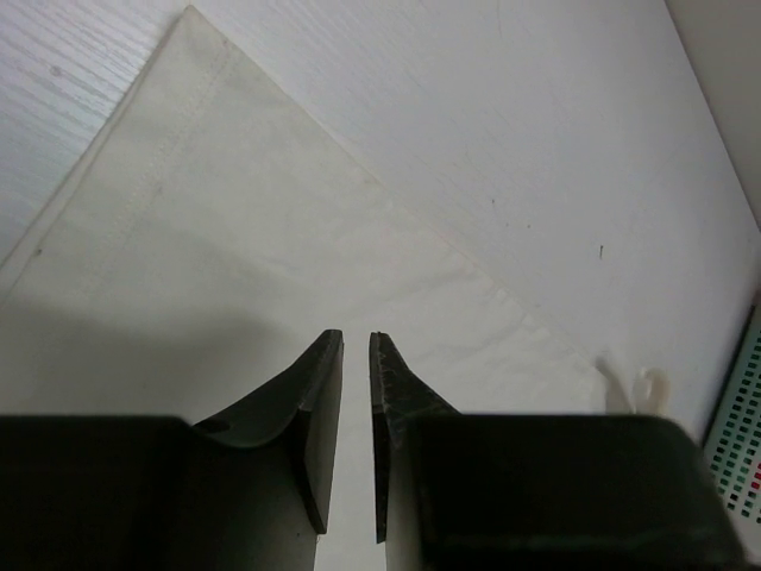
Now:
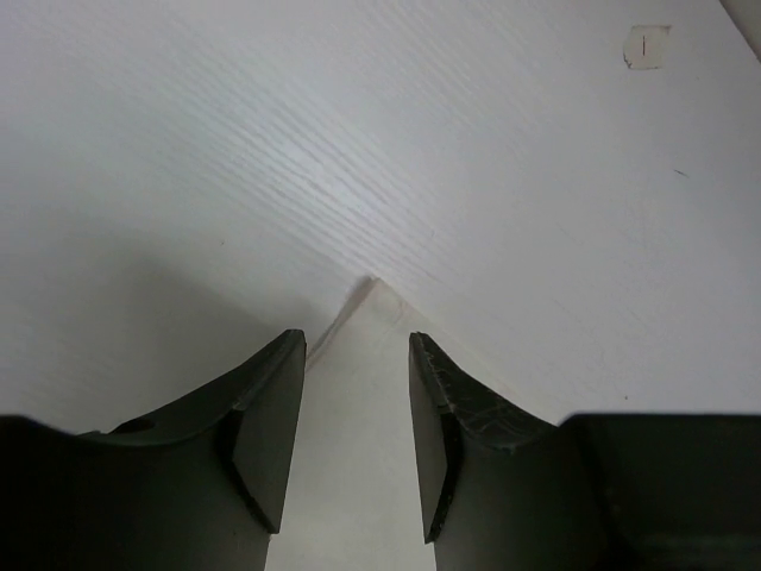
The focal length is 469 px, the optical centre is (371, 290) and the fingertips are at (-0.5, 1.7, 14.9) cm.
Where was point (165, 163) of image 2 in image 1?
out of view
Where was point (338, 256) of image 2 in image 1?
out of view
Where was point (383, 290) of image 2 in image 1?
[199, 21]
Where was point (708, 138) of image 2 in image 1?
out of view
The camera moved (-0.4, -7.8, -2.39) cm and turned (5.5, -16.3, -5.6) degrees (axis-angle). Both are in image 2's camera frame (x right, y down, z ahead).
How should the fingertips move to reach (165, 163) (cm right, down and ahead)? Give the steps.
Same point in image 1: out of view, so can't triangulate
Depth: about 17.0 cm
Right of the camera = (x - centre x) * depth / focal length = (165 - 371) * 17.0 / 469 = -7.5 cm
Down from the camera = (y - centre y) * depth / focal length = (163 - 290) * 17.0 / 469 = -4.6 cm
Offset = (right, down, depth) - fingertips = (-7.5, -4.6, 17.0) - (-0.5, 1.7, 14.9) = (-7.0, -6.3, 2.1) cm
Between the fingers? no
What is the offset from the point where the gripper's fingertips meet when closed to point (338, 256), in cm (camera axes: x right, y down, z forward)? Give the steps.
Same point in image 1: out of view, so can't triangulate
Depth: about 19.7 cm
Right of the camera = (x - centre x) * depth / focal length = (338 - 371) * 19.7 / 469 = -1.4 cm
Down from the camera = (y - centre y) * depth / focal length = (256 - 290) * 19.7 / 469 = -1.4 cm
Offset = (right, down, depth) - fingertips = (-1.4, -1.4, 19.7) - (-0.5, 1.7, 14.9) = (-0.9, -3.1, 4.8) cm
Between the fingers? no
